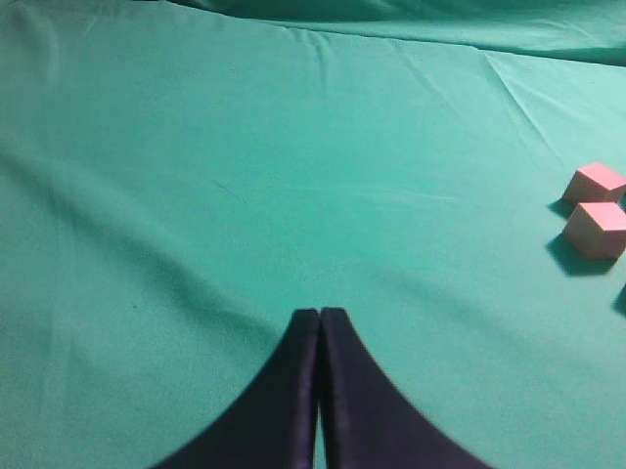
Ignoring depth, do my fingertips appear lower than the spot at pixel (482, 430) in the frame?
no
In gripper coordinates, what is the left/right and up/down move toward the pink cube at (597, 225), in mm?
right by 192 and down by 52
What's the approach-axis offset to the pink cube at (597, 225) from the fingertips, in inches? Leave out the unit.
8.3
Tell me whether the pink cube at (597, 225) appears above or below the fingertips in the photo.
above
